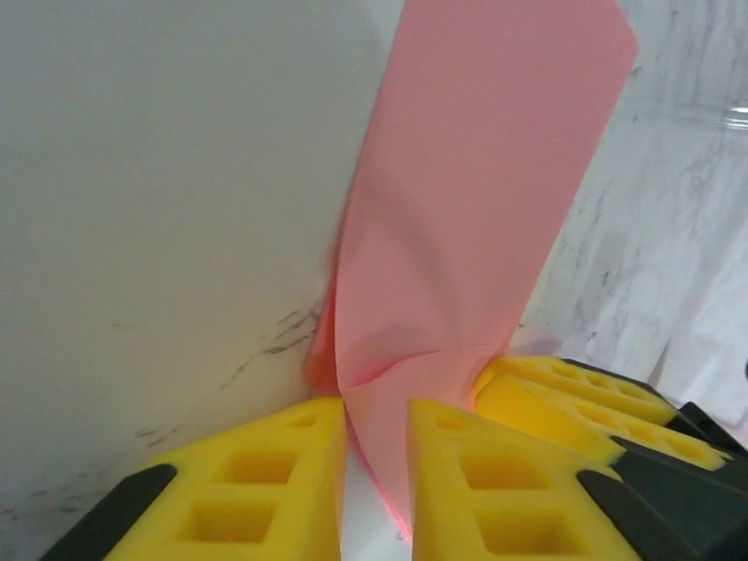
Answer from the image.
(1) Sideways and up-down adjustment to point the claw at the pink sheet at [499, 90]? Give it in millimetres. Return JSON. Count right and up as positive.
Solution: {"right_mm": 27, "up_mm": 59}
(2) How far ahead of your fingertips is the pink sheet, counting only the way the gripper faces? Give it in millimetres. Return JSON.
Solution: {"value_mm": 43}
